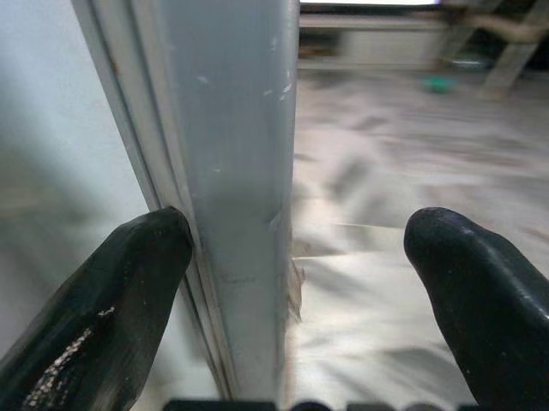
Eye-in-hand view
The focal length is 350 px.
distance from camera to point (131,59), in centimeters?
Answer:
Depth: 7.3 cm.
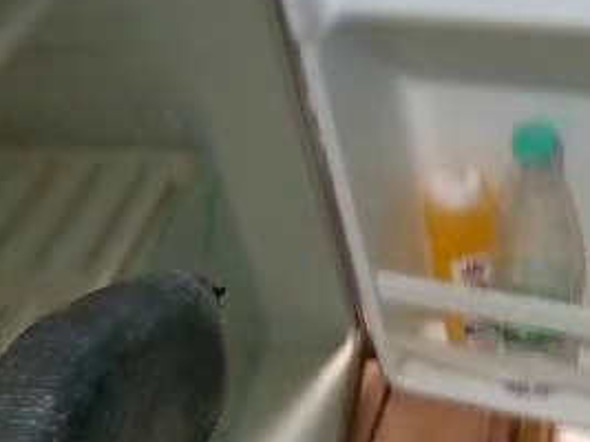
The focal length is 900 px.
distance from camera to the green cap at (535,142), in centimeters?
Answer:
Depth: 54.7 cm.
